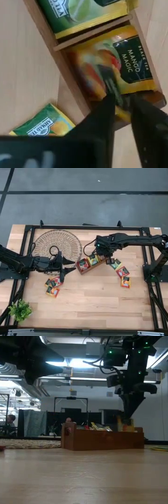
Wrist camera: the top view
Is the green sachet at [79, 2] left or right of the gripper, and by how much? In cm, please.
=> 2.8 centimetres left
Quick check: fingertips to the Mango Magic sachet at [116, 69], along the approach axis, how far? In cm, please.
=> roughly 4.9 centimetres
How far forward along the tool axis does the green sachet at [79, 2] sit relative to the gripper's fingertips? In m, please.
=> roughly 0.046 metres
